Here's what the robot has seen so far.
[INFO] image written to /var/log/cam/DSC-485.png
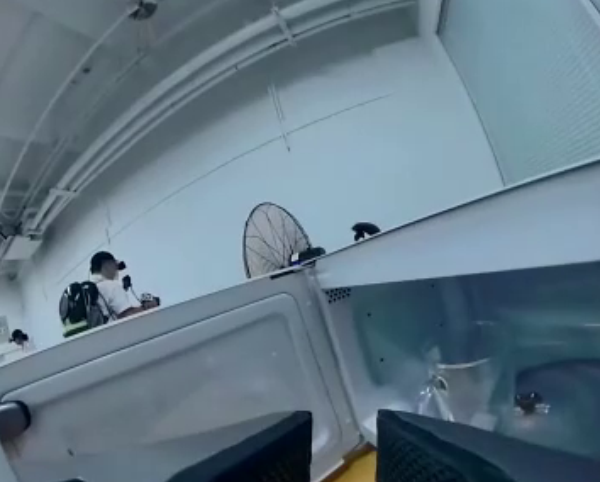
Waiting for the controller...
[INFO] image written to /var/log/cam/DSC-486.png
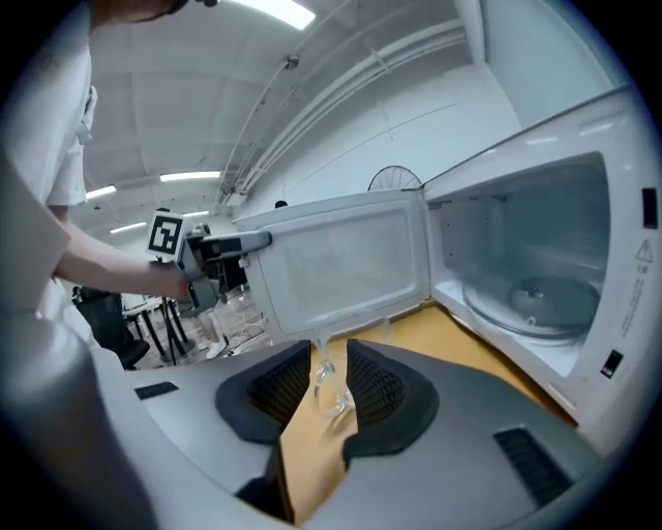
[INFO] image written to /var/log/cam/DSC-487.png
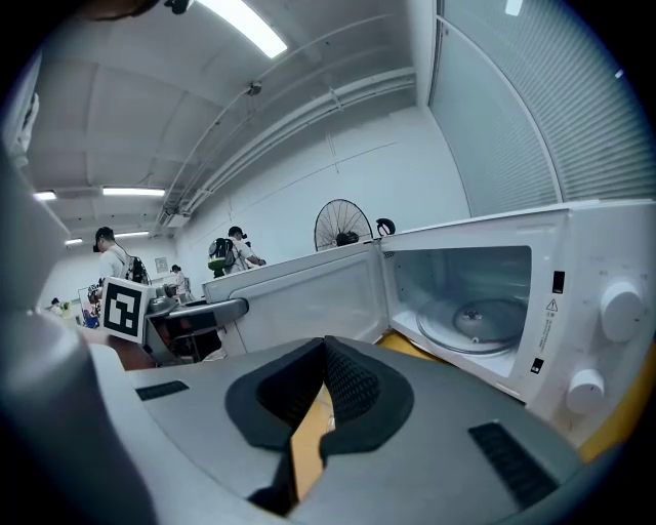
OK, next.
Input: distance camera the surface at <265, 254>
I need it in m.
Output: approx. 2.7 m
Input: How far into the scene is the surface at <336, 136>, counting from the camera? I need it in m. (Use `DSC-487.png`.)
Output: approx. 1.9 m
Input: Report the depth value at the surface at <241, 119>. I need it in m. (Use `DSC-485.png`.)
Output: approx. 2.3 m
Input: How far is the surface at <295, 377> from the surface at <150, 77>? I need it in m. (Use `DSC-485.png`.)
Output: approx. 3.1 m
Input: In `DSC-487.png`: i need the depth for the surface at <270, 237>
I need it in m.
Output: approx. 2.6 m
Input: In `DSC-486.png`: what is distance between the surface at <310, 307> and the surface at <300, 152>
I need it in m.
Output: approx. 3.3 m
